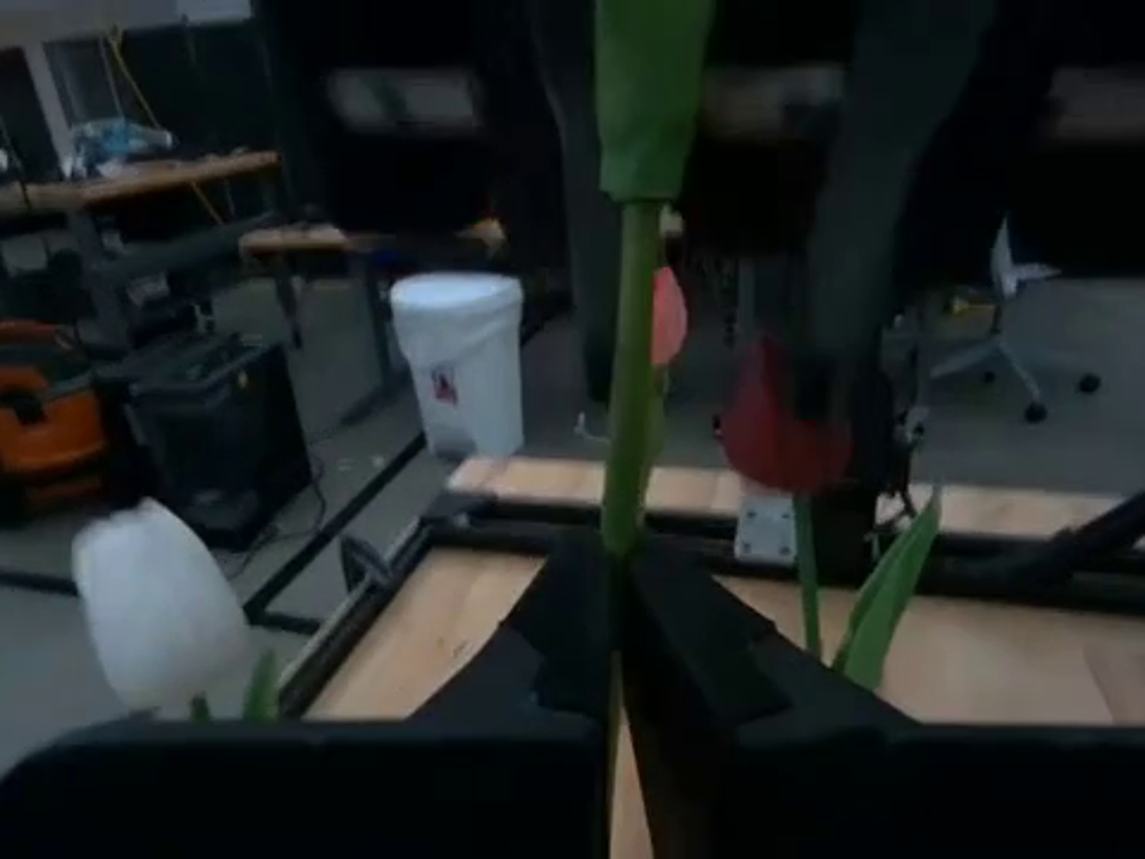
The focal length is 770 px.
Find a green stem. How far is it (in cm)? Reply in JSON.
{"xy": [640, 213], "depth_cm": 9.4}
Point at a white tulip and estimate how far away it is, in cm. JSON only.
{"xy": [170, 628], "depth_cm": 17.4}
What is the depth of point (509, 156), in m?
0.155
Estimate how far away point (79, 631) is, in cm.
204.6
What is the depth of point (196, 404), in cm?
217.5
